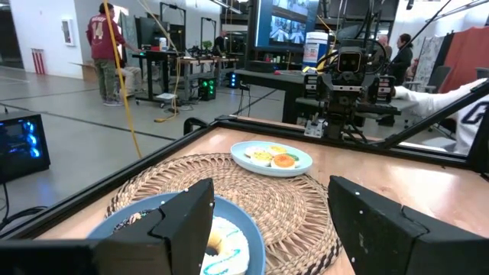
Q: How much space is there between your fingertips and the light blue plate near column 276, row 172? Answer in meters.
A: 0.382m.
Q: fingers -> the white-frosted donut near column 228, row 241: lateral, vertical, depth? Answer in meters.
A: Left 0.030m, down 0.137m, forward 0.116m.
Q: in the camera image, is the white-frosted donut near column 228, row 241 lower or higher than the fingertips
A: Lower.
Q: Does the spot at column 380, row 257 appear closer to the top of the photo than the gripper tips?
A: No.
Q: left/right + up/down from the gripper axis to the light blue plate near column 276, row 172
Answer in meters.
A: Right 0.047m, down 0.170m.
